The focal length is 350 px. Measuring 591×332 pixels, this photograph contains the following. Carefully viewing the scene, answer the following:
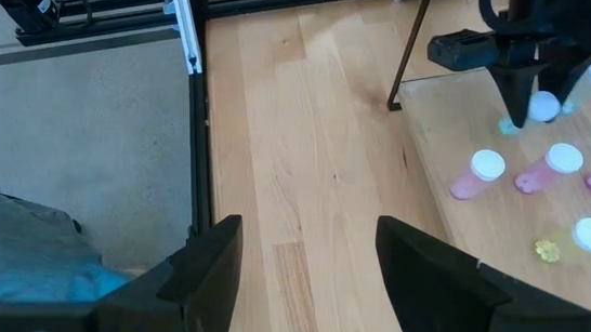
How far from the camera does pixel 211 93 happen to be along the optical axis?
491 mm

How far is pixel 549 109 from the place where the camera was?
337mm

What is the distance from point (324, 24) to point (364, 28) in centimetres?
6.0

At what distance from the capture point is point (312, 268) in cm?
38.0

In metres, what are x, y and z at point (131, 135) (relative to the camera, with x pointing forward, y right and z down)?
(1.371, -0.654, -0.121)

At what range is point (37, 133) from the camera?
4.572ft

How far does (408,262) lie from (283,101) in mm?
412

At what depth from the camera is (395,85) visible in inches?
18.55

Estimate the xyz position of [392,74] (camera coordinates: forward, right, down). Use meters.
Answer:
(0.494, 0.132, -0.126)

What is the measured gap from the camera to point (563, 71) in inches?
12.68

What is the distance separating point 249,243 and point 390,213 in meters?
0.16

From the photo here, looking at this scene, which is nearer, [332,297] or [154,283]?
[154,283]

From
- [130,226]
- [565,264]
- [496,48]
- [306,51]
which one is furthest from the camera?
[130,226]

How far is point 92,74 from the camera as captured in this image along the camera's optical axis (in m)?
1.51

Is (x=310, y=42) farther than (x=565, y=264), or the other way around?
(x=310, y=42)

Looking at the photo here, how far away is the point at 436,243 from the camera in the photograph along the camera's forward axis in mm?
86

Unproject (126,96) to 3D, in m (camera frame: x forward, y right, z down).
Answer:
(1.455, -0.717, -0.293)

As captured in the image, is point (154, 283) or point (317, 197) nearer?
point (154, 283)

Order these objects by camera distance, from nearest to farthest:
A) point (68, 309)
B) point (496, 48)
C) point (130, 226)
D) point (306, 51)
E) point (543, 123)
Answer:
point (68, 309) → point (496, 48) → point (543, 123) → point (306, 51) → point (130, 226)

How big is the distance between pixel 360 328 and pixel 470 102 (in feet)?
0.91

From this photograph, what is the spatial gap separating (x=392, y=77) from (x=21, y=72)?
1.74m

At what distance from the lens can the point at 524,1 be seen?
0.953ft

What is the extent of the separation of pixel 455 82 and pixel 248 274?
0.35 metres
